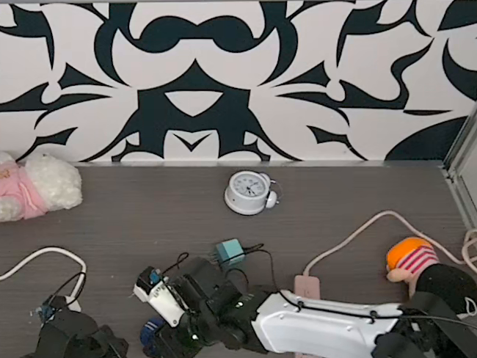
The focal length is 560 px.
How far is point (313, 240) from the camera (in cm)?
108.2
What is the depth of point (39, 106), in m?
1.145
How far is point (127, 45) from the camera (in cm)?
104.1
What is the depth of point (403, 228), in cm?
108.5
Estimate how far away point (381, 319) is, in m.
0.549
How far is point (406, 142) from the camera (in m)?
1.221
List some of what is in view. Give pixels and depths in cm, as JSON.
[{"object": "small white alarm clock", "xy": [246, 191], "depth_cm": 112.6}]
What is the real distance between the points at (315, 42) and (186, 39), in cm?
24.3
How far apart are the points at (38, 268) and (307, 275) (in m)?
0.499
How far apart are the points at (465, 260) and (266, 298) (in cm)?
54.4
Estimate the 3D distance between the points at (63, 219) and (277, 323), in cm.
60.1
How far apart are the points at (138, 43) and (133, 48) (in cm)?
1.5
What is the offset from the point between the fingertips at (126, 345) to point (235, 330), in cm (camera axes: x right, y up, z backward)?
14.9, 5.7, 17.7
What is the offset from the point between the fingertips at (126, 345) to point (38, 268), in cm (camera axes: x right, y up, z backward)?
-17.6, 10.5, -16.7
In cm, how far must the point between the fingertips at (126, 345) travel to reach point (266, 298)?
28.0
